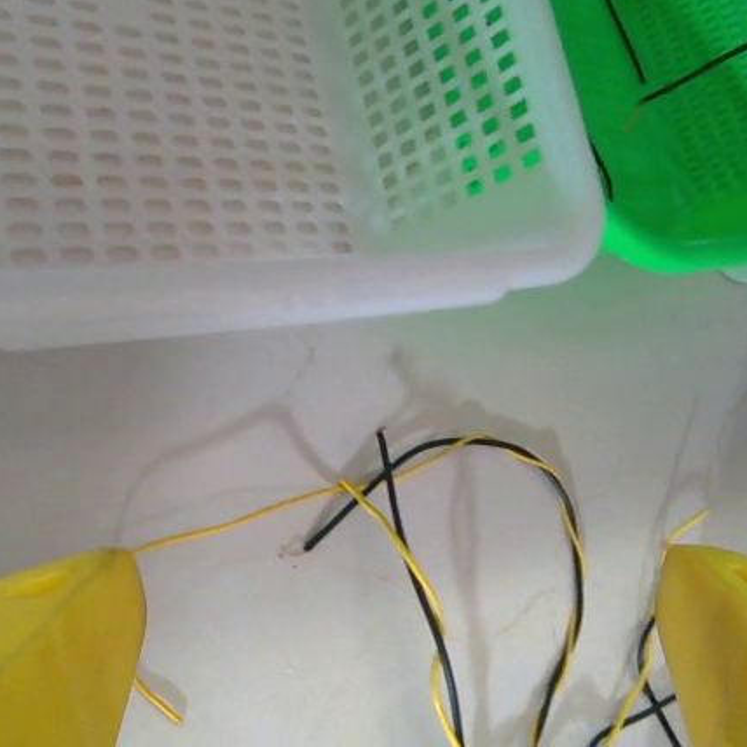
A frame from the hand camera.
Q: If the gripper were to line up with the green basket at 730,171, would it shift left or right?
A: Right
Q: Does the end effector need a leftward or rightward shift to align with the white basket at 117,123?
A: Left
Q: Wrist camera view: which way, up or down, to aim the gripper at the white basket at 117,123?
A: Up
Q: Looking down the gripper's axis, how far ahead of the tips is the green basket at 730,171? A rough figure will do.
A: Roughly 38cm
Q: Give me the depth of the white basket at 117,123. A rough figure will do.
A: Roughly 26cm
